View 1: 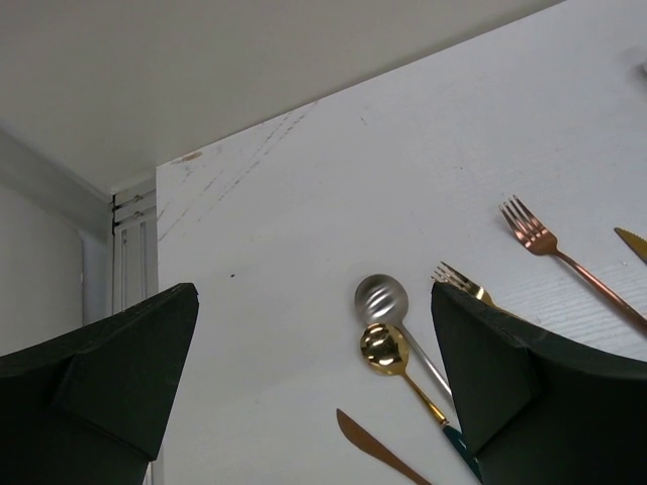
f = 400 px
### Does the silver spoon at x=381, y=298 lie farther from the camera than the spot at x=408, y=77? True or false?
false

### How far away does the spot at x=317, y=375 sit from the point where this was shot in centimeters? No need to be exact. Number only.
37

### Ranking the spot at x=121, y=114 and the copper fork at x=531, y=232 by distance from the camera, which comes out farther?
spot at x=121, y=114

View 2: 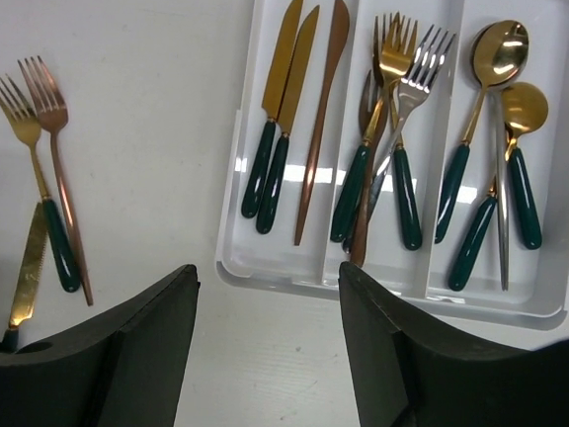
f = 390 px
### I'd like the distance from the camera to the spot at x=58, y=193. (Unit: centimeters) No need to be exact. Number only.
34

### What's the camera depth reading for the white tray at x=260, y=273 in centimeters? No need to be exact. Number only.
33

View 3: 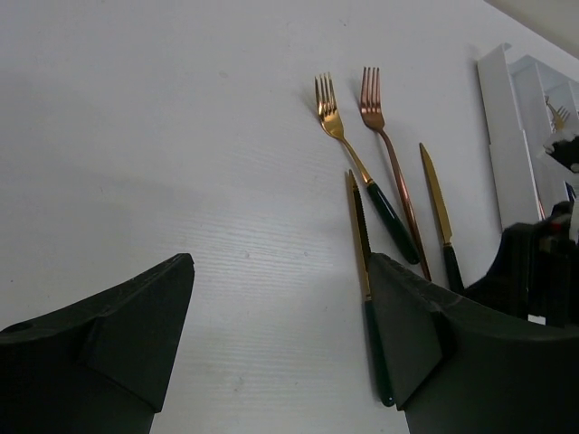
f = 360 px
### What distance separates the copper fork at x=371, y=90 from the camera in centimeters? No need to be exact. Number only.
36

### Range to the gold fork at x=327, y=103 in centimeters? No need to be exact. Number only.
33

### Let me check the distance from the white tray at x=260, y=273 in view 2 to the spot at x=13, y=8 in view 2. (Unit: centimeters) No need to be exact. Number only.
32

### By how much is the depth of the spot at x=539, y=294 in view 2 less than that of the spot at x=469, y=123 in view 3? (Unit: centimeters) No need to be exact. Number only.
11

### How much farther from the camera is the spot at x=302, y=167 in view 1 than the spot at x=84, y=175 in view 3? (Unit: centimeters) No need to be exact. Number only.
26

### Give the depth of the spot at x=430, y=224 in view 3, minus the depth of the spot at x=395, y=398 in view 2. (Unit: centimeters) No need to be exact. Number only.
28

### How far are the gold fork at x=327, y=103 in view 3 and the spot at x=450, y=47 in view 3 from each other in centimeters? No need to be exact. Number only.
25

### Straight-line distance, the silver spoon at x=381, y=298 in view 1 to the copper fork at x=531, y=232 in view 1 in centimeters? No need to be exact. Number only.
15

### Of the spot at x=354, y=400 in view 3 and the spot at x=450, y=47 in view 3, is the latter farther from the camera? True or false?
true

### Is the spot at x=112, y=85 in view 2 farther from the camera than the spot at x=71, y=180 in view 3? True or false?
true

